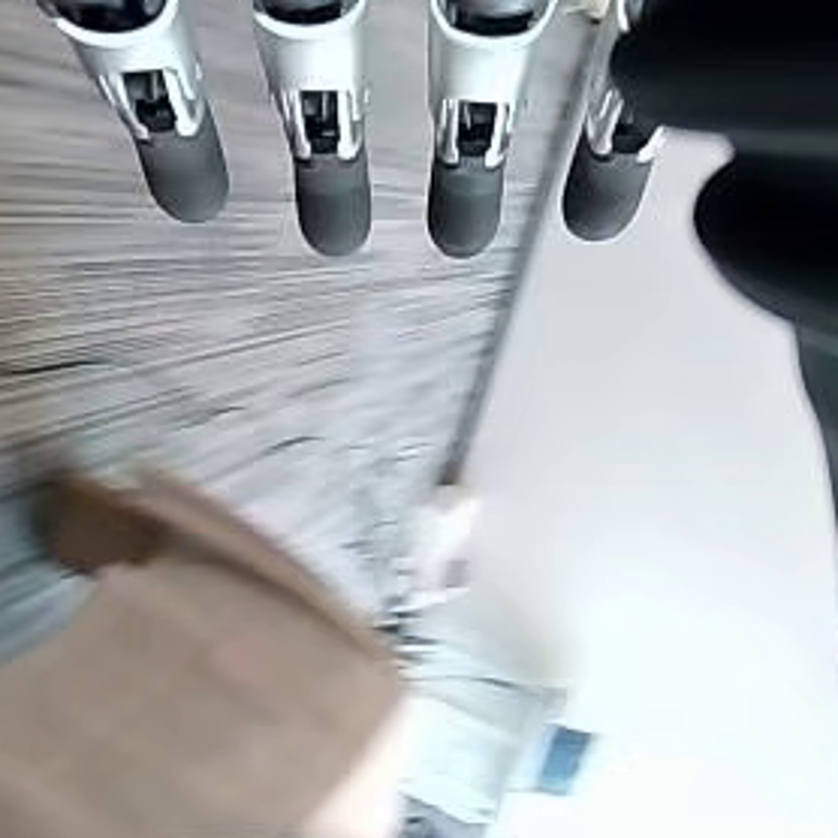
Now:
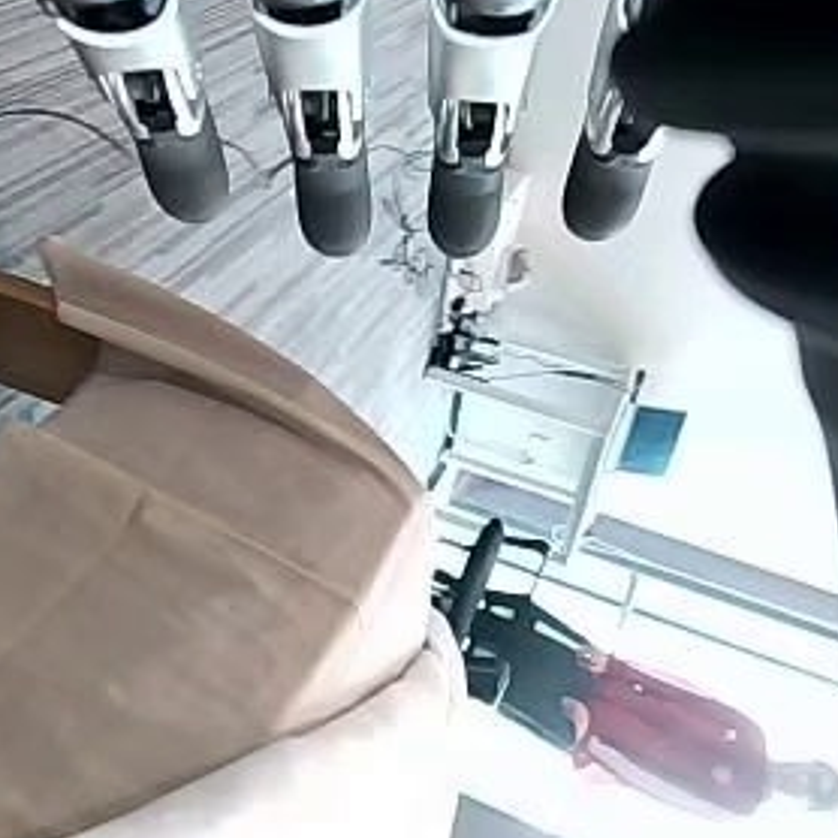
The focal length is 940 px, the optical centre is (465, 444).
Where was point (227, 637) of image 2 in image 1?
[270, 757]
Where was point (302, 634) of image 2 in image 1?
[324, 766]
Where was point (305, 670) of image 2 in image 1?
[330, 793]
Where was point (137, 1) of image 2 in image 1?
on the gripper
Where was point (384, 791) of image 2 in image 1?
out of view
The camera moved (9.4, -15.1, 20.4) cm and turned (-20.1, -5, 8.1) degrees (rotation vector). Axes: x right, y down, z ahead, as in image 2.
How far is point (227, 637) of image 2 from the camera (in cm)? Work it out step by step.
Same point in image 1: (270, 757)
Lens distortion: small
Corrected for the turn = (270, 757) rotated by (20.1, 5, -8.1) degrees = (383, 432)
Shift in y = 432 - 637 = -205 px
Pixels from centre = 432 - 444 = -12 px
Depth = (focal length × move down - pixels from centre × move ahead) / shift = (940 × (-15.1) - (-12) × 20.4) / (-205) = (-14194 - (-244.8)) / (-205) = -13949.2 / (-205) = 68.0 cm
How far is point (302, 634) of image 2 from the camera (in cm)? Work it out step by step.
Same point in image 1: (324, 766)
Lens distortion: small
Corrected for the turn = (324, 766) rotated by (20.1, 5, -8.1) degrees = (434, 434)
Shift in y = 434 - 634 = -200 px
Pixels from centre = 434 - 444 = -10 px
Depth = (focal length × move down - pixels from centre × move ahead) / shift = (940 × (-15.1) - (-10) × 20.4) / (-200) = (-14194 - (-204)) / (-200) = -13990 / (-200) = 70.0 cm
